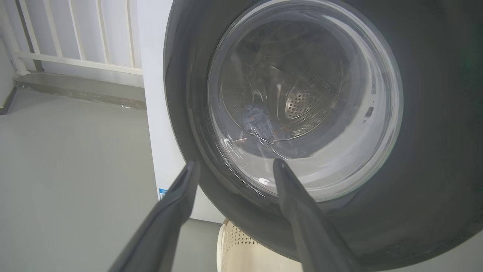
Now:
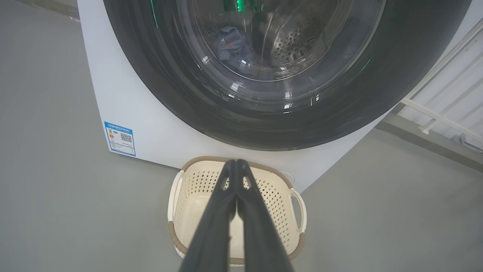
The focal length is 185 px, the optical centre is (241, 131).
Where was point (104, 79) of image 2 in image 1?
[161, 156]
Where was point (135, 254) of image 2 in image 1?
out of view
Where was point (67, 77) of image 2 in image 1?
[123, 153]
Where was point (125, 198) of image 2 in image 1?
[176, 255]
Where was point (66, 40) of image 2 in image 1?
[120, 123]
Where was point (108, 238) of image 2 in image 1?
out of view
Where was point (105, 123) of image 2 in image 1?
[159, 189]
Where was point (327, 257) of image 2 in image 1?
out of view
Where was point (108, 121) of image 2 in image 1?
[161, 188]
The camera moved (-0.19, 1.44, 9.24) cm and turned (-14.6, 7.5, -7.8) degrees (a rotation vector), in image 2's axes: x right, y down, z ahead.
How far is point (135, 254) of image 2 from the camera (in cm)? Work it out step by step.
Match in image 1: out of view, so can't triangulate
Depth ~ 36.2 cm
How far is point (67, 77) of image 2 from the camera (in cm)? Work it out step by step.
Match in image 1: (123, 153)
Lens distortion: too large to triangulate
Depth ~ 61.2 cm
